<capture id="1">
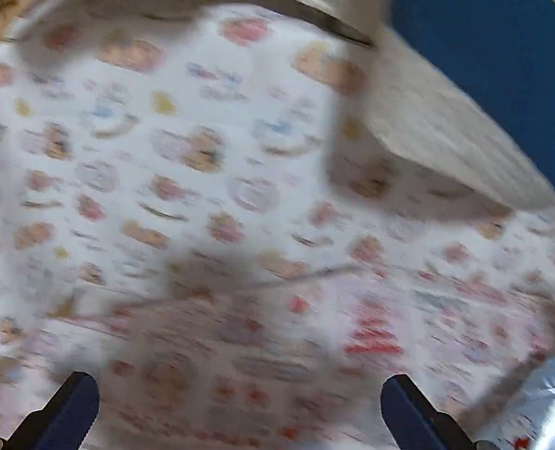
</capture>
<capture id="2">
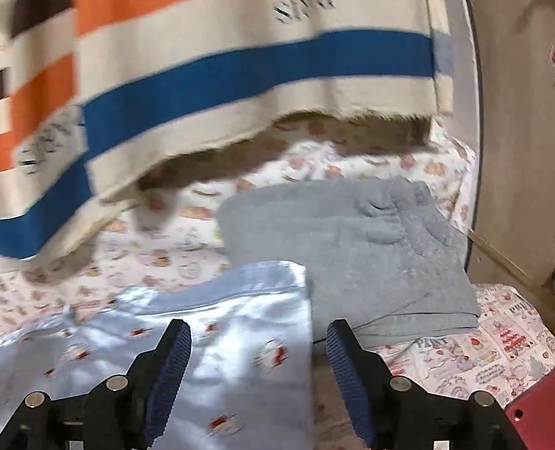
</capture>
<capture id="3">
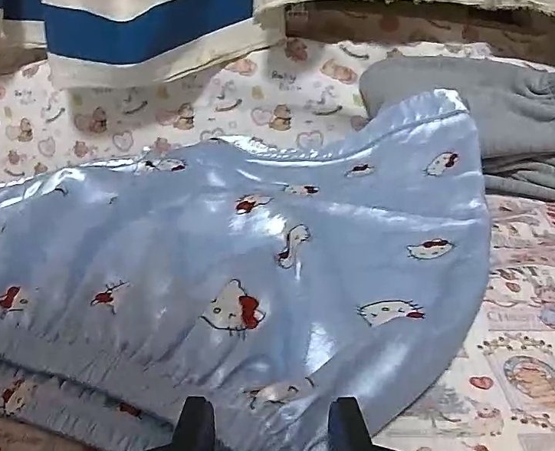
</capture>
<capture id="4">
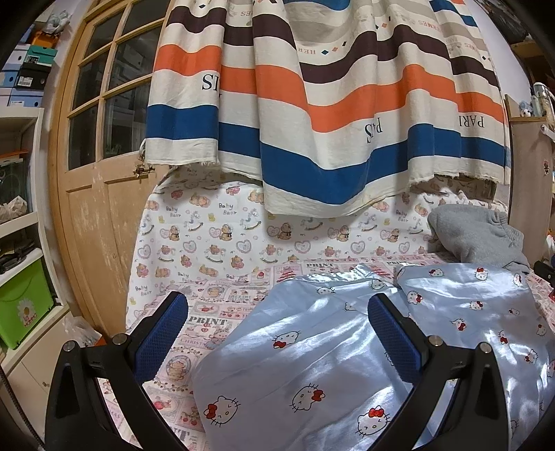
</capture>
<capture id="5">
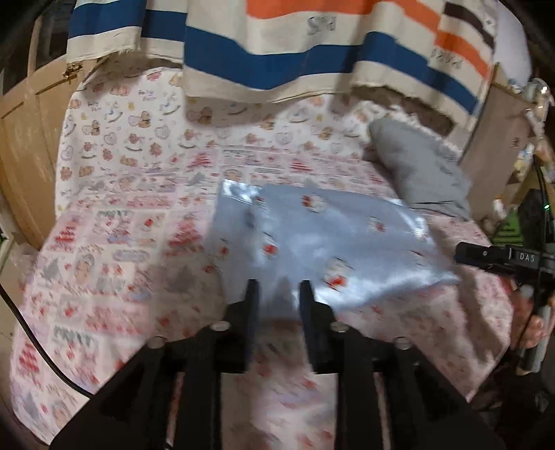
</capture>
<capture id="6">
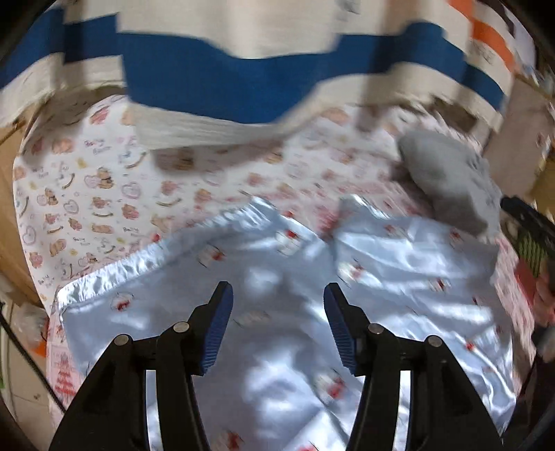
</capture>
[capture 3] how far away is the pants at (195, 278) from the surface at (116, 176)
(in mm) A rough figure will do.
Around 196mm
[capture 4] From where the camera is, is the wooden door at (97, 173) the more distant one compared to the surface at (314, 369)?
Yep
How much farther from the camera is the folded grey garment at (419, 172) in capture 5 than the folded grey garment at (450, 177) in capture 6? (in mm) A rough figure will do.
76mm
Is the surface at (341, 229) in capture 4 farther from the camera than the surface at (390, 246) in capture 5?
Yep
